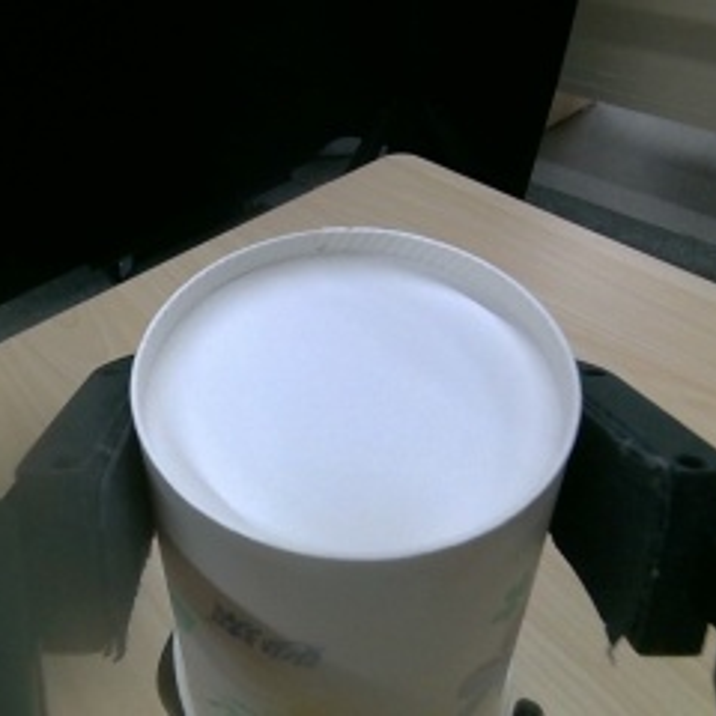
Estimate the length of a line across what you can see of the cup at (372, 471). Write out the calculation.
True size ≈ 4.7 cm
Edges: (147, 471), (562, 471)
Apparent size = 562 - 147 = 415 px
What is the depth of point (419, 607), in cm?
7.0
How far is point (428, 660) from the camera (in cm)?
7.7
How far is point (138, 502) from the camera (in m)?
0.083
